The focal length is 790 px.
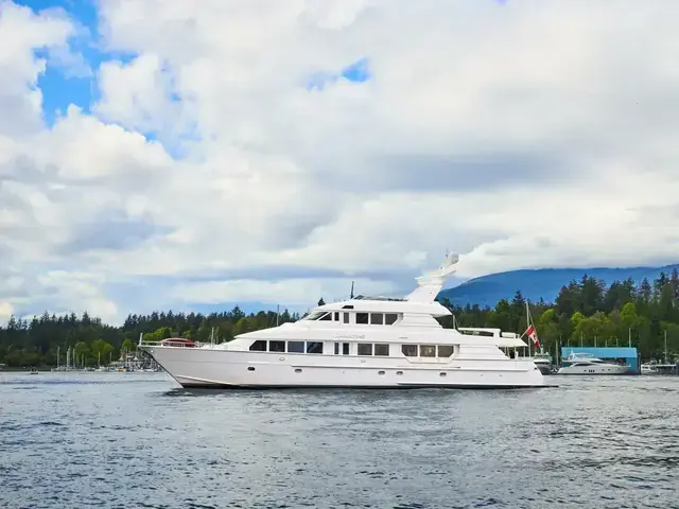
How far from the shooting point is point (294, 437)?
3272cm

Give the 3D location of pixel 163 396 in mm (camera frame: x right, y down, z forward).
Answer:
(-12747, 10283, 57406)

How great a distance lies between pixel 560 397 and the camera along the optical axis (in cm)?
5875

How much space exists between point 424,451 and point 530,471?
192 inches

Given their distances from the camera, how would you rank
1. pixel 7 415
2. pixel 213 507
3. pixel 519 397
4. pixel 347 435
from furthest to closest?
1. pixel 519 397
2. pixel 7 415
3. pixel 347 435
4. pixel 213 507

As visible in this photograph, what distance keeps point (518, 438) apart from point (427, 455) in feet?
22.2

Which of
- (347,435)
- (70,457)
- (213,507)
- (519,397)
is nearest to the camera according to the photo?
(213,507)

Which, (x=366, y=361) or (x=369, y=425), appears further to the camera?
(x=366, y=361)

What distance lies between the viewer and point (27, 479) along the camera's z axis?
2405 cm

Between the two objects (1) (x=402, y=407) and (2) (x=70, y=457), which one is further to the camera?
(1) (x=402, y=407)

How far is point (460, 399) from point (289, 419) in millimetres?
17129

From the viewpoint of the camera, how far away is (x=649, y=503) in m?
21.1

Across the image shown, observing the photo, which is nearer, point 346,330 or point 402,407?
point 402,407

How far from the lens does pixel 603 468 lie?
26.3 m

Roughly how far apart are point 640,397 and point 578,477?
40778 millimetres

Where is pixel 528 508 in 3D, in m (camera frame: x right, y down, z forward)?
(4.92, 6.61, 20.56)

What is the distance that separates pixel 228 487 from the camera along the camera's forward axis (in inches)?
904

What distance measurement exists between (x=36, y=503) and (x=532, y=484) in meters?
14.1

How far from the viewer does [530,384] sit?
62906 mm

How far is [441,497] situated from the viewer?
21.7 metres

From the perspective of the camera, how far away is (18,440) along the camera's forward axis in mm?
32750

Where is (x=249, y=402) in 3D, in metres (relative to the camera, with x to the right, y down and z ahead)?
(-5.40, 8.91, 47.59)

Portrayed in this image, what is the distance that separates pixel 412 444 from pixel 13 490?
14.9 m
